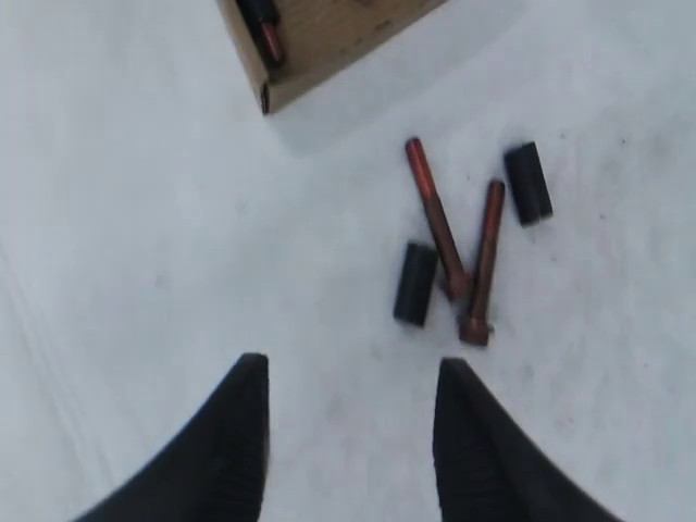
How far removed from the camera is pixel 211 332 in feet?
0.854

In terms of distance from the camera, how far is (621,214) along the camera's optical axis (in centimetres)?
28.9

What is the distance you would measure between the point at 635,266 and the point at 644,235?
0.018 m

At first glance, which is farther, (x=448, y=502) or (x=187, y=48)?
(x=187, y=48)

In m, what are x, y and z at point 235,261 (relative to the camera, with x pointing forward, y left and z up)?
(0.263, 0.056, -0.012)

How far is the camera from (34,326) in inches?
9.83

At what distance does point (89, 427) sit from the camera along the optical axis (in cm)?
25.1

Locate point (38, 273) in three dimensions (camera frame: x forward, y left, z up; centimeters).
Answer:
(25.1, 14.3, -1.6)

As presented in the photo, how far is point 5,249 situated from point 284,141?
13.7 cm

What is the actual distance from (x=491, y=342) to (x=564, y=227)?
2.84 inches

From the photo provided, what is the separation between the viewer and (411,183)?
0.275 meters

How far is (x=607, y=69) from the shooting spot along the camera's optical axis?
29.1 cm

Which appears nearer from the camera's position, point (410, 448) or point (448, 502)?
point (448, 502)

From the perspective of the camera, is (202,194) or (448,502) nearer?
(448,502)

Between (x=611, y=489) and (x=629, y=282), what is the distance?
0.355 feet

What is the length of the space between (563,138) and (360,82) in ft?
0.367

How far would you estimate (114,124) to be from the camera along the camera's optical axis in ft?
0.846

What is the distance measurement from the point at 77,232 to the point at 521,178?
21.7 cm

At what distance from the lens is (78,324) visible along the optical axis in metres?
0.252

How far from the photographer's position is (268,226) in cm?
26.6

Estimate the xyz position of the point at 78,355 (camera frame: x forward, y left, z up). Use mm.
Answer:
(252, 125, -54)
